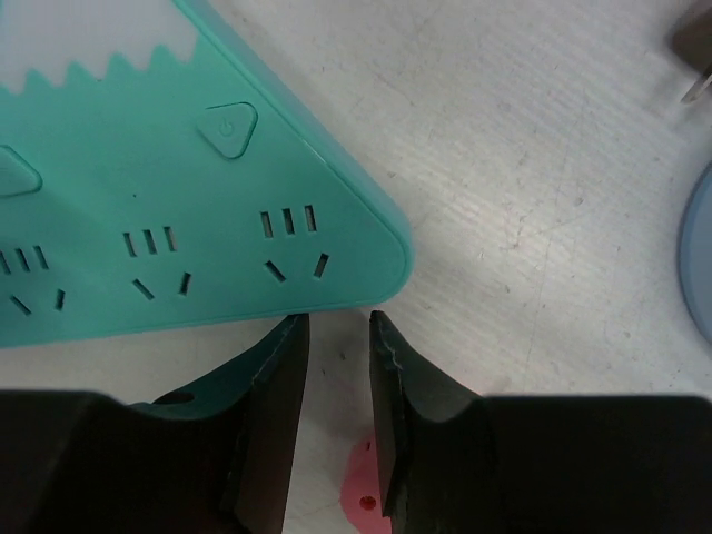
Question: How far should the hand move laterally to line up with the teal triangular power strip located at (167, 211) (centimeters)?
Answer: 4.8 cm left

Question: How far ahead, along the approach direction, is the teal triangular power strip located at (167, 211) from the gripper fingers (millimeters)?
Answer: 10 mm

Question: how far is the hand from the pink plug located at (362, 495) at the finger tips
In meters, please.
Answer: 0.062 m

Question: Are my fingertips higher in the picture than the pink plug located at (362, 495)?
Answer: yes

